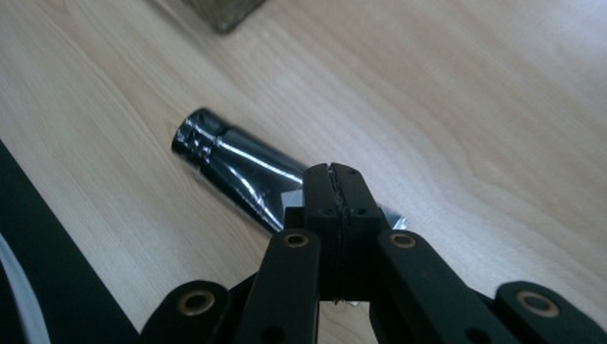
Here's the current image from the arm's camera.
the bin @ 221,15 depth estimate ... 8.8 inches
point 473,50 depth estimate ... 8.6 inches
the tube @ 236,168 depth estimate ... 7.0 inches
